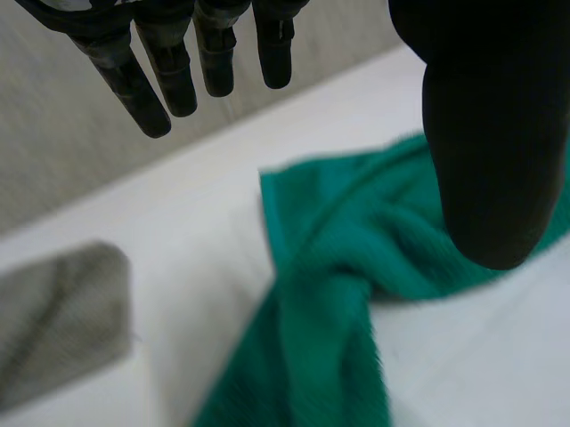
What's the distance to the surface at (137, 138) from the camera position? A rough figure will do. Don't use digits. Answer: five hundred sixty-eight millimetres
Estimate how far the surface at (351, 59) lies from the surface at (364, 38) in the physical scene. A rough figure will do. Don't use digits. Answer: fifty-four millimetres
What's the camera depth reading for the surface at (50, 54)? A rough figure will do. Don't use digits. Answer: four hundred sixty-five millimetres
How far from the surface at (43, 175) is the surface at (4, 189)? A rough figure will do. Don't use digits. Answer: fifty-two millimetres
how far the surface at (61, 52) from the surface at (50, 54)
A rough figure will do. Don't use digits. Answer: thirteen millimetres
